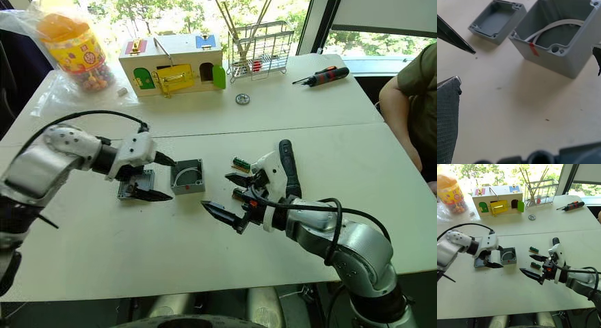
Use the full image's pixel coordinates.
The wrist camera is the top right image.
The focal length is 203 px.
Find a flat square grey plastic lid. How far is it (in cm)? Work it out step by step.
Location: (497, 20)
Endpoints: (482, 37), (513, 2)
Size in pixels = √((513 - 482)² + (37 - 2)²) = 47 px
True size ≈ 7.6 cm
Depth = focal length · true size / size in pixels = 203 · 7.6 / 47 = 32.8 cm
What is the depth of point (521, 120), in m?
0.211
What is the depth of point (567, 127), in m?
0.183
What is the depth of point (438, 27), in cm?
18.9
